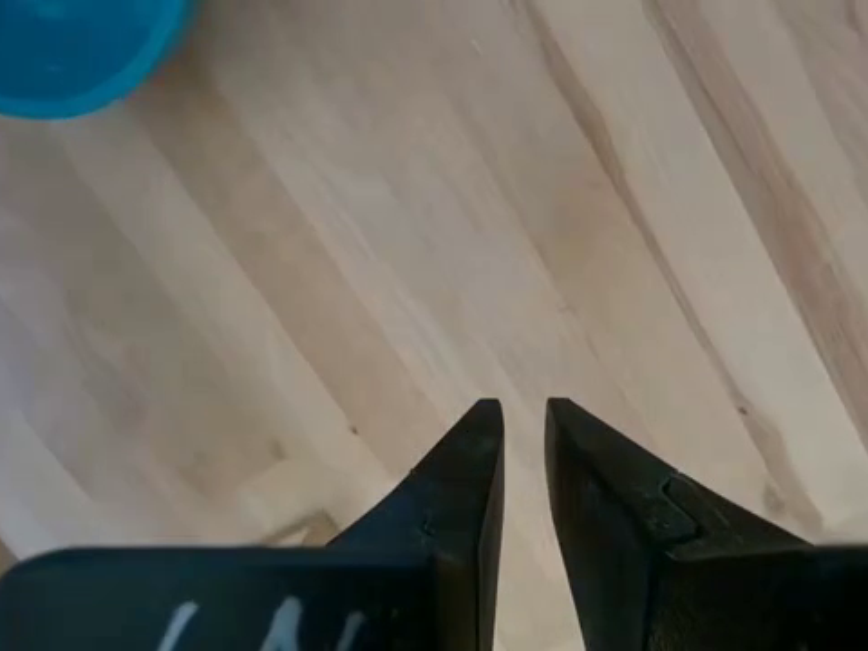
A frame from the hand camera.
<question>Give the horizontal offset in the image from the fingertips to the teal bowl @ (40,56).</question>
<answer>0.202 meters left.</answer>
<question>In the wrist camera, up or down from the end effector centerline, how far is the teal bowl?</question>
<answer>0.082 meters up.</answer>
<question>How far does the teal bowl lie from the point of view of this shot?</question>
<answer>About 0.255 meters.</answer>
